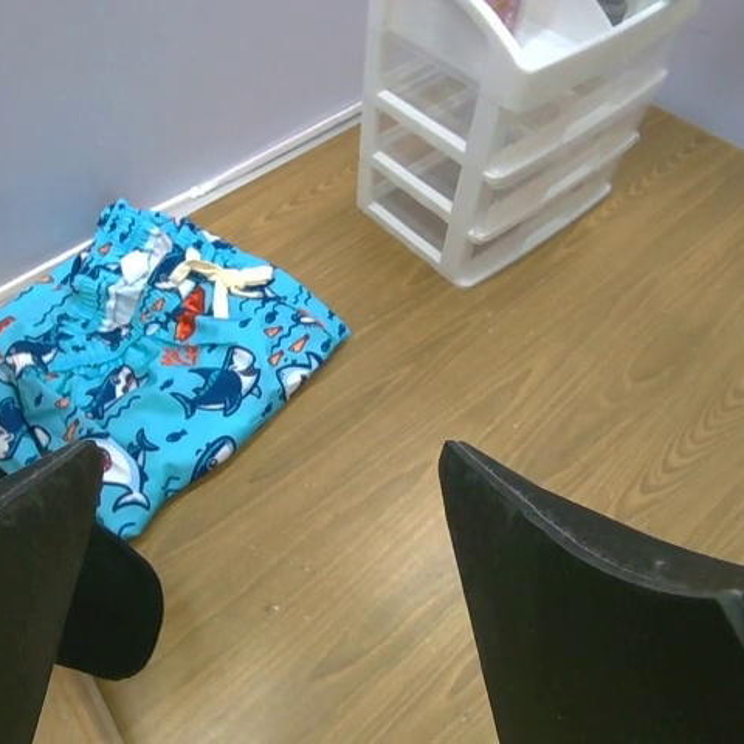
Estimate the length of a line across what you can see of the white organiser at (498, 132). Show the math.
Actual size: about 27.5 cm
Opposite edges: (361, 143), (634, 143)
Size in the image = 634 - 361 = 273 px
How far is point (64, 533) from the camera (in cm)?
12.9
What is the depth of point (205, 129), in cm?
67.2
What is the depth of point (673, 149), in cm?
70.8
